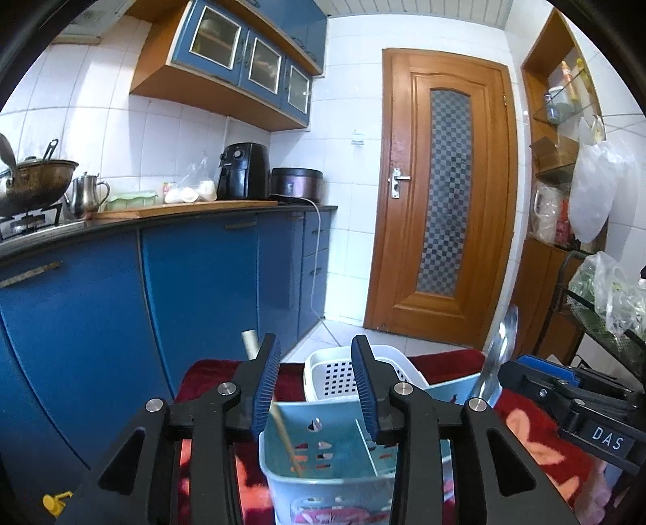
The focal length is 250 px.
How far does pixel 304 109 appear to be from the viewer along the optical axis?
4.421 ft

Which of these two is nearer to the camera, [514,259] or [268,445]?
[268,445]

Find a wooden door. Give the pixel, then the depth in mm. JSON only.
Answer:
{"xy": [440, 194], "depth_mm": 1265}

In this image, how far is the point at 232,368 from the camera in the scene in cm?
38.0

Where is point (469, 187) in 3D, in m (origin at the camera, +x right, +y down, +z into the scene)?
(0.881, -0.518, 1.191)

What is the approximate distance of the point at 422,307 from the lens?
1466 mm

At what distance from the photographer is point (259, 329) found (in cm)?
101.9

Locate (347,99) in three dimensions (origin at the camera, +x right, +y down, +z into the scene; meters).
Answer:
(0.188, -1.157, 1.321)

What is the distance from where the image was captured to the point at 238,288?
0.838 m

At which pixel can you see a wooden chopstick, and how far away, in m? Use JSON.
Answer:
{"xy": [284, 437], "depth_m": 0.145}

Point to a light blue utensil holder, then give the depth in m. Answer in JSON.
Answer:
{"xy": [323, 452], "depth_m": 0.167}

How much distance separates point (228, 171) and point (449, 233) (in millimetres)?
1234

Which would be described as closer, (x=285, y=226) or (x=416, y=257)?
(x=285, y=226)

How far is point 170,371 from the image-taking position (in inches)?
23.13

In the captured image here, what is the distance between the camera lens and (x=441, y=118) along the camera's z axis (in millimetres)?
1122

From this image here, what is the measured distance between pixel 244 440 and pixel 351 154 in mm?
1602

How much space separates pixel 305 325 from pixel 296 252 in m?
0.493

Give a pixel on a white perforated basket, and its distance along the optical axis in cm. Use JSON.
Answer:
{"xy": [338, 375], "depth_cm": 31.5}

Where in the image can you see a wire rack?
(591, 318)

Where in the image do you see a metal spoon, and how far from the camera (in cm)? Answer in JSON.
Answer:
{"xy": [498, 355], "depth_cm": 15.5}

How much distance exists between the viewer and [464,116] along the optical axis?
42.05 inches

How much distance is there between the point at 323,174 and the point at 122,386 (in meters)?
1.529

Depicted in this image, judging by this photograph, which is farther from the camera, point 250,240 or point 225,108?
point 225,108
